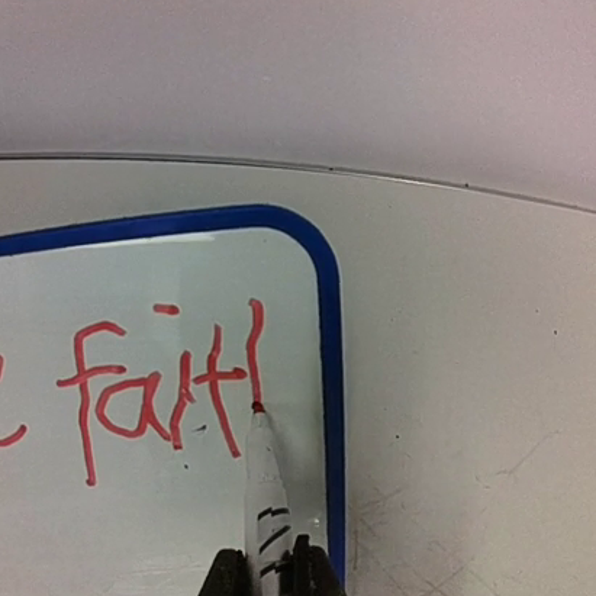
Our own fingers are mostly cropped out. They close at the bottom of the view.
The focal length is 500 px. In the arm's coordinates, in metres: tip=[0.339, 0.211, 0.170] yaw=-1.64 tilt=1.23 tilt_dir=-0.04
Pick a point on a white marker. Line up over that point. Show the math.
White marker: at (267, 492)
Going straight down, the gripper lands at: (278, 571)
Offset right in the picture ~ -0.002 m
Offset up in the picture ~ 0.018 m
Picture right, in the arm's axes = (cos(yaw), sin(yaw)) = (cos(-1.64), sin(-1.64)) = (-0.069, -0.998)
Picture up, in the arm's axes = (-sin(yaw), cos(yaw)) = (0.998, -0.069)
Move = offset right * picture right + offset up * picture up = -0.002 * (-0.069, -0.998) + 0.018 * (0.998, -0.069) = (0.018, 0.001) m
Goal = tip + move = (0.339, 0.211) + (0.018, 0.001) = (0.357, 0.212) m
Distance to move = sqrt(0.018**2 + 0.001**2) = 0.018 m
Lined up before the move (within 0.02 m)? 0.018 < 0.02, so yes
